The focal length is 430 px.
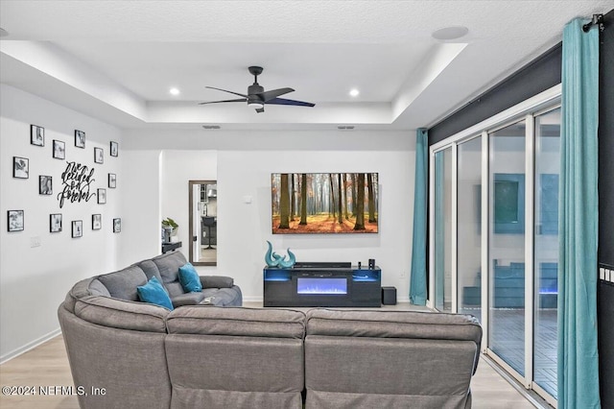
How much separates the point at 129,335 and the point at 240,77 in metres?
3.28

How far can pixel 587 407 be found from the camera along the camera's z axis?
2480mm

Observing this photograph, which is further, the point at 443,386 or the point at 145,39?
the point at 145,39

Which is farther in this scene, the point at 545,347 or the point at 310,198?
the point at 310,198

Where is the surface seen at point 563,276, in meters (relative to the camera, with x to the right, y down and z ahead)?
(1.60, 0.45, 2.68)

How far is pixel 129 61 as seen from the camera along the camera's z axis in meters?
4.33

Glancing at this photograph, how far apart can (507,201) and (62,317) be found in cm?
366

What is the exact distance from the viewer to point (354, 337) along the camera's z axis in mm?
2293

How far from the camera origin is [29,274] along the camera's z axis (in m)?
4.38

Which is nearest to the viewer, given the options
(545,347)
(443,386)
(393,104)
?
(443,386)

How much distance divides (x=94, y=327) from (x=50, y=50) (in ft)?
8.69

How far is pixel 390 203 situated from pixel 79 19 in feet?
16.3

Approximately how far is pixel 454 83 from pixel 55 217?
4419mm

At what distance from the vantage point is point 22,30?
276 cm

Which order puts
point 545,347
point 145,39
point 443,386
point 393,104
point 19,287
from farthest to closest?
point 393,104 → point 19,287 → point 545,347 → point 145,39 → point 443,386

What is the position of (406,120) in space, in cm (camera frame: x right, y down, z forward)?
(134, -113, 580)

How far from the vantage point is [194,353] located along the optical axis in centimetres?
232

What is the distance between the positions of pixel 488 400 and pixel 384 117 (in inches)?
155

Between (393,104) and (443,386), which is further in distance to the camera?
(393,104)

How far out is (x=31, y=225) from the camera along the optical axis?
14.5 ft

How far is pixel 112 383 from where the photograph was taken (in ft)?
8.04

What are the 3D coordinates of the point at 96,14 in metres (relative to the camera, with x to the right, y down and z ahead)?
(-1.25, -1.12, 2.54)

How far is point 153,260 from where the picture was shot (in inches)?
190
